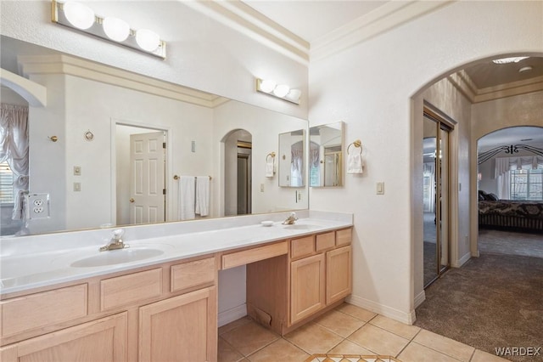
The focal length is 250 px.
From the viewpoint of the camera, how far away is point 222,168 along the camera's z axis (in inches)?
90.5

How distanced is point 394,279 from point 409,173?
0.95 meters

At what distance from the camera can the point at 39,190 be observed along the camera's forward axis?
143 centimetres

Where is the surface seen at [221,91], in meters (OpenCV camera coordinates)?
(-0.43, -0.78, 2.20)

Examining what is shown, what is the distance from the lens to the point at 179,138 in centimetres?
201

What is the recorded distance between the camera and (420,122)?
2.50 m

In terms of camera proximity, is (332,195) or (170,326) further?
(332,195)

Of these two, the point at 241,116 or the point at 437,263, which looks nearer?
the point at 241,116

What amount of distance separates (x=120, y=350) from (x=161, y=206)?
920 mm

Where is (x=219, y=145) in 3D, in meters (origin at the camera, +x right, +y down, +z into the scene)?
(-0.47, -0.31, 2.25)

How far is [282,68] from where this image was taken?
2.68 metres

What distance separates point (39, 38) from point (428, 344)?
3246mm

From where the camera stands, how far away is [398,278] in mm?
2250

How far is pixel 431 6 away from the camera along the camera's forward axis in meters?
2.04

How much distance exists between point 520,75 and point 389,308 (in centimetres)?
377

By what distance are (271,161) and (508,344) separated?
2.41 metres

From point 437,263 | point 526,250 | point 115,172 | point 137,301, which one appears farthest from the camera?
point 526,250

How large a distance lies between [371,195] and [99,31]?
8.01 ft

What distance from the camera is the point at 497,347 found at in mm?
1871

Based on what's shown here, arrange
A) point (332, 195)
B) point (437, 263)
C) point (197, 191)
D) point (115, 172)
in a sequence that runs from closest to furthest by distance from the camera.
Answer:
point (115, 172), point (197, 191), point (332, 195), point (437, 263)

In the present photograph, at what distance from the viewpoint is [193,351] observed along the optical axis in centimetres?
147

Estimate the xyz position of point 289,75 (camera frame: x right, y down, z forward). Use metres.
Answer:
(0.20, -1.15, 2.75)

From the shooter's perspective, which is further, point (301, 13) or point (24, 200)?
point (301, 13)
